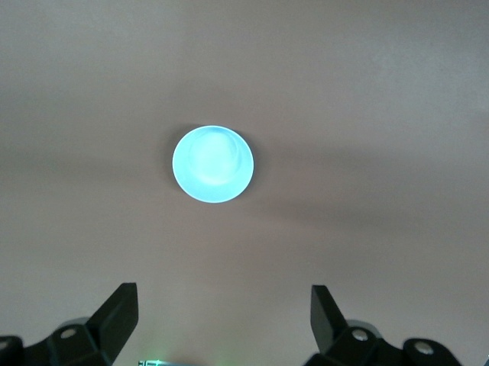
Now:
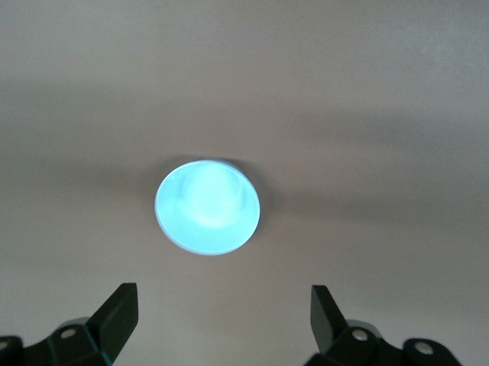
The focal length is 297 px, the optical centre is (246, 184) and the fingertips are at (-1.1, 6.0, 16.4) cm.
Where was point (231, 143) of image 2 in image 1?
[233, 116]
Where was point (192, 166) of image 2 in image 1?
[202, 131]
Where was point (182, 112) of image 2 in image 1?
[198, 89]
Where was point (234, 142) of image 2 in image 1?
[237, 115]
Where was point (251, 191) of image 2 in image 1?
[248, 152]
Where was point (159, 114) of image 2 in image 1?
[178, 90]
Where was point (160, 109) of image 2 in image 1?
[180, 86]
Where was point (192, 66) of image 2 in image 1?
[209, 55]
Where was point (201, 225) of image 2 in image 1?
[202, 181]
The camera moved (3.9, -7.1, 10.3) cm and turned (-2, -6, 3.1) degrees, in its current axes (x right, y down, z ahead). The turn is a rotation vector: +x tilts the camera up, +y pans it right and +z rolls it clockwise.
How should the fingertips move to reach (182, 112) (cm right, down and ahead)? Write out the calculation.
In image 1: (198, 89)
Lens distortion: small
With the camera's turn undone = (198, 89) rotated by (2, 6, -3.1) degrees = (224, 81)
Parallax in x = 224 - 182 = 42 px
Pixels from centre = 224 - 246 = -22 px
Depth = (focal length × move right - pixels from centre × move ahead) / parallax = (297 × 3.9 - (-22) × 10.3) / 42 = (1158.3 - (-226.6)) / 42 = 1384.9 / 42 = 33.0 cm
Right of the camera = (x - centre x) × depth / focal length = (182 - 246) × 33.0 / 297 = -7.1 cm
Down from the camera = (y - centre y) × depth / focal length = (112 - 184) × 33.0 / 297 = -8.0 cm
From the fingertips = (right, down, depth) - fingertips = (-7.1, -8.0, 33.0) - (-1.1, 6.0, 16.4) = (-6.0, -14.0, 16.6) cm
Would the fingertips close on that exact spot? no
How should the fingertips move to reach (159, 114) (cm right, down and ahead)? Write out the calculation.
In image 1: (178, 90)
Lens distortion: small
With the camera's turn undone = (178, 90) rotated by (2, 6, -3.1) degrees = (204, 83)
Parallax in x = 204 - 159 = 45 px
Pixels from centre = 204 - 246 = -42 px
Depth = (focal length × move right - pixels from centre × move ahead) / parallax = (297 × 3.9 - (-42) × 10.3) / 45 = (1158.3 - (-432.6)) / 45 = 1590.9 / 45 = 35.4 cm
Right of the camera = (x - centre x) × depth / focal length = (159 - 246) × 35.4 / 297 = -10.4 cm
Down from the camera = (y - centre y) × depth / focal length = (114 - 184) × 35.4 / 297 = -8.3 cm
From the fingertips = (right, down, depth) - fingertips = (-10.4, -8.3, 35.4) - (-1.1, 6.0, 16.4) = (-9.3, -14.3, 19.0) cm
Would the fingertips close on that exact spot? no
